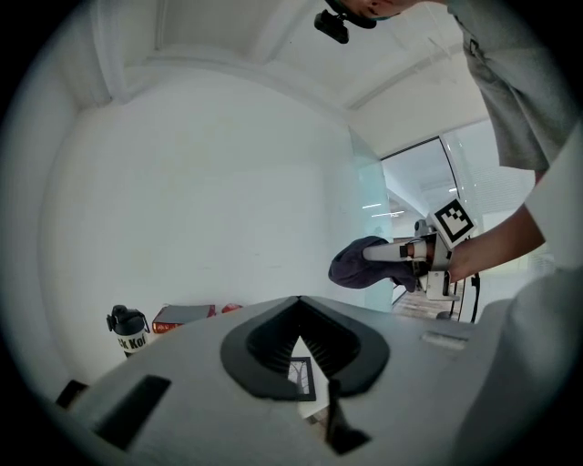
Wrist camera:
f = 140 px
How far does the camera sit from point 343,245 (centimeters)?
117.2 centimeters.

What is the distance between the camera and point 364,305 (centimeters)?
122.4 centimeters.

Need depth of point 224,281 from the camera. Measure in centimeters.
68.0 centimeters.

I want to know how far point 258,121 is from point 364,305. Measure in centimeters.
192.2 centimeters.

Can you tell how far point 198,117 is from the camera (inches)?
25.3 inches.

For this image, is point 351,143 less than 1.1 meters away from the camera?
No.

